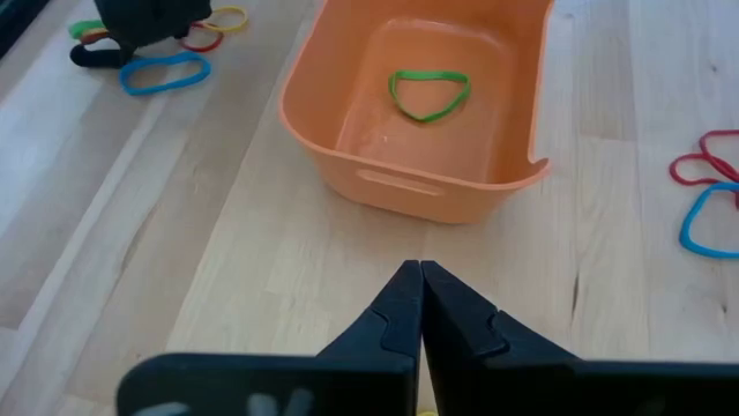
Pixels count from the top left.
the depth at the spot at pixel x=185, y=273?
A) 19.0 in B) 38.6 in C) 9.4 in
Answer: C
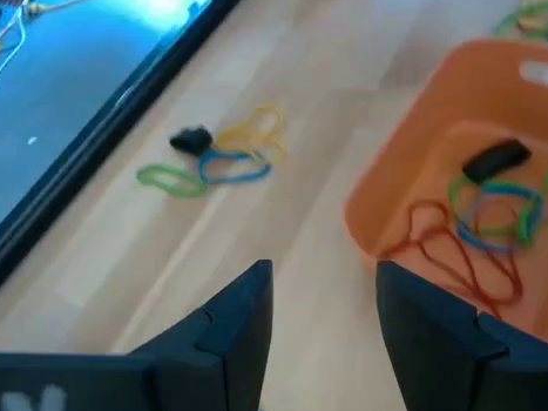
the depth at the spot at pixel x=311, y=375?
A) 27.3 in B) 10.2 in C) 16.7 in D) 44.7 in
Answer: B
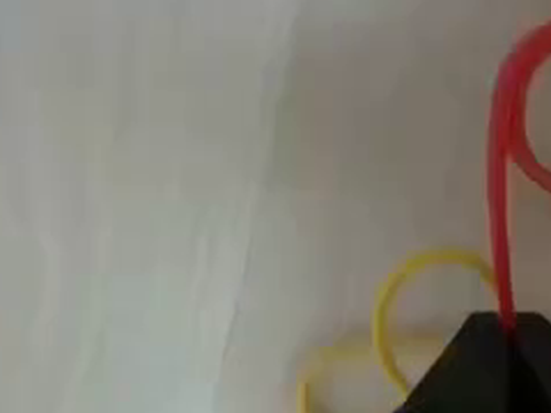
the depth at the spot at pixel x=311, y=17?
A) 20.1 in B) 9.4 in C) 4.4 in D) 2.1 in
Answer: C
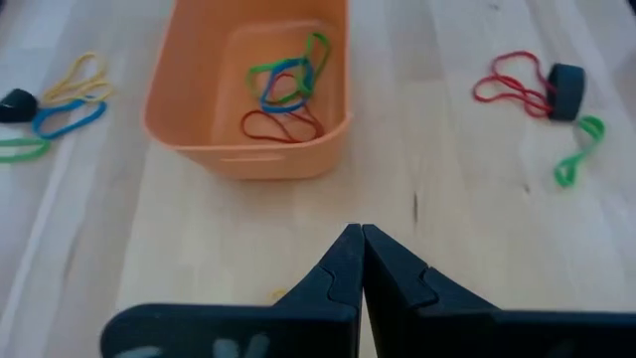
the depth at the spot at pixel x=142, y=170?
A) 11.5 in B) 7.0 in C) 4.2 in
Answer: A
